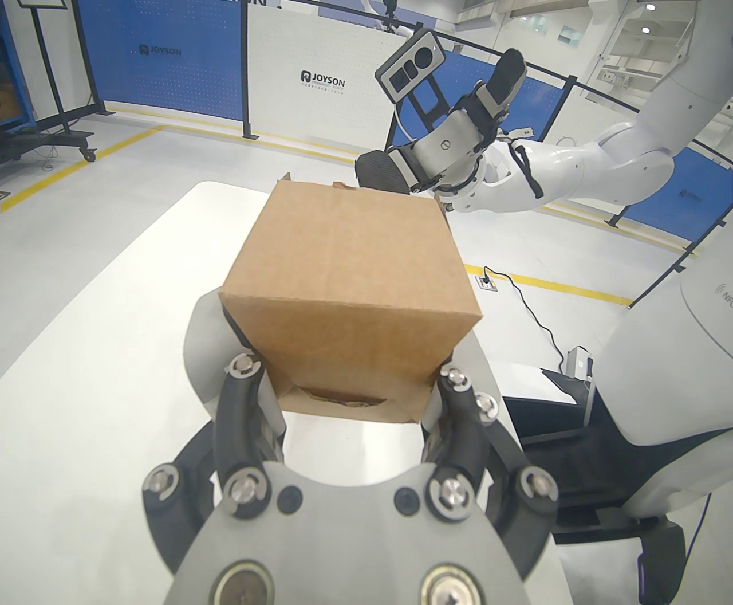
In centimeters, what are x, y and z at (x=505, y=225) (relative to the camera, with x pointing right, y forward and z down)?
(139.1, 241.2, -73.9)

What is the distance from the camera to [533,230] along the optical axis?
97.27 inches

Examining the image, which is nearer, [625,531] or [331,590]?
[331,590]

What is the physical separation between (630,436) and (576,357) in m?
1.145

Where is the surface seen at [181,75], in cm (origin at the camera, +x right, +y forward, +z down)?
(-155.7, 236.5, -215.0)

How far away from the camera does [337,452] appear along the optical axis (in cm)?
28.7

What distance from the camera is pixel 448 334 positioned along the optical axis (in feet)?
0.285

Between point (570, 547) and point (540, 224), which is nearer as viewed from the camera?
point (570, 547)

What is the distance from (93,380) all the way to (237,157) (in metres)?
2.557

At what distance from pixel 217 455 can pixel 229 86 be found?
10.955ft

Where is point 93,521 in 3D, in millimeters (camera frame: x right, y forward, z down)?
(-208, 198, 173)

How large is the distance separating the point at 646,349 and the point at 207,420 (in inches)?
21.66

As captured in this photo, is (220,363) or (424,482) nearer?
(424,482)

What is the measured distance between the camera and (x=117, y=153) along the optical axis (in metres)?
1.983

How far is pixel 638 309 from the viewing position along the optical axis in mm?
362

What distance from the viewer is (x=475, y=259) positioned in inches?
75.25

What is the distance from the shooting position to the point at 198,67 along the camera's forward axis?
7.613 feet

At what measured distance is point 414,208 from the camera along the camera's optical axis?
0.391ft

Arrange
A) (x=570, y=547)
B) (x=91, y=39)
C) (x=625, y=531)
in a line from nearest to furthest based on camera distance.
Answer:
(x=570, y=547) < (x=625, y=531) < (x=91, y=39)

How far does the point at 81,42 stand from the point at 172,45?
2.946ft

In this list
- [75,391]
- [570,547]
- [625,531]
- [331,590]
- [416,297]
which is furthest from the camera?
[625,531]

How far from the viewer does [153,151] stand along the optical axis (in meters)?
2.110

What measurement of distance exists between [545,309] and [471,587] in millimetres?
1986
